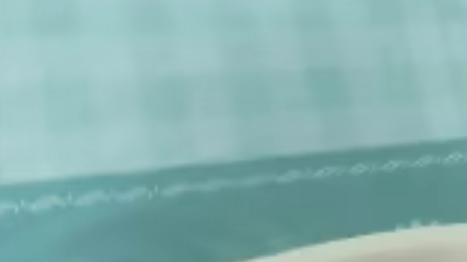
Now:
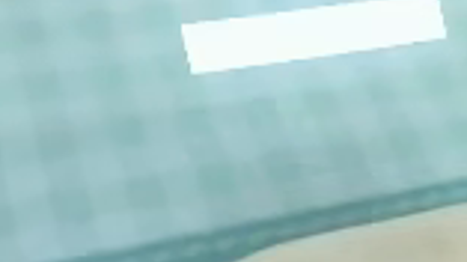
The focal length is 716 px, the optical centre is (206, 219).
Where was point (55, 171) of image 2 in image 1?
[47, 57]
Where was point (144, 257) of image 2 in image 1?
[152, 189]
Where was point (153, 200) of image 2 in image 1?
[169, 115]
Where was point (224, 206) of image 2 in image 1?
[254, 134]
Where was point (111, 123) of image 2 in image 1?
[124, 0]
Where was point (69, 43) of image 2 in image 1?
out of view
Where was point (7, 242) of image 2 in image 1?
out of view
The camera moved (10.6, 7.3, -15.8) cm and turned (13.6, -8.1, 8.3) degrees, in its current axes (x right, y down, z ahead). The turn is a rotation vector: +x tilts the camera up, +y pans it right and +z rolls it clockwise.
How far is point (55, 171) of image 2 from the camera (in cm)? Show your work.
In image 1: (47, 57)
Lens distortion: small
Corrected for the turn = (47, 57) rotated by (-13.6, 8.1, -8.3) degrees = (144, 247)
Parallax in x = 144 - 55 = 89 px
Pixels from centre = 144 - 206 = -62 px
Depth = (focal length × move right - pixels from centre × move ahead) / parallax = (716 × 10.6 - (-62) × (-15.8)) / 89 = (7589.6 - 979.6) / 89 = 6610 / 89 = 74.3 cm
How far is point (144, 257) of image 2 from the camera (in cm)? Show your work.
In image 1: (152, 189)
Lens distortion: small
Corrected for the turn = (152, 189) rotated by (-13.6, 8.1, -8.3) degrees = (262, 361)
Parallax in x = 262 - 144 = 118 px
Pixels from centre = 262 - 206 = 56 px
Depth = (focal length × move right - pixels from centre × move ahead) / parallax = (716 × 10.6 - 56 × (-15.8)) / 118 = (7589.6 - (-884.8)) / 118 = 8474.4 / 118 = 71.8 cm
